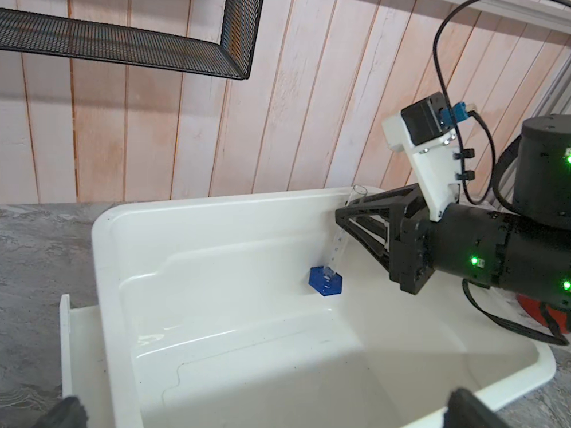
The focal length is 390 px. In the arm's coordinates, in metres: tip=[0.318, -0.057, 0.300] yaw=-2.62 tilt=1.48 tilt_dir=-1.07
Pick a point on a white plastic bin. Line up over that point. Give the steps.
White plastic bin: pixel (232, 201)
Where the gripper would land: below the picture
Error right in the picture ≈ -0.005 m
Error up in the picture ≈ 0.258 m
Picture right, in the arm's axes = (cos(yaw), sin(yaw)) = (cos(-2.62), sin(-2.62)) = (-0.867, -0.498)
Picture up, in the arm's axes = (-sin(yaw), cos(yaw)) = (0.498, -0.867)
Move = error right × picture right + error up × picture up = -0.005 × (-0.867, -0.498) + 0.258 × (0.498, -0.867) = (0.133, -0.221) m
Target = tip + move = (0.318, -0.057) + (0.133, -0.221) = (0.451, -0.278) m
Length of the move = √(0.133² + (-0.221)²) = 0.258 m
Lined up before the move (within 0.02 m)? 0.258 ≥ 0.02, so no
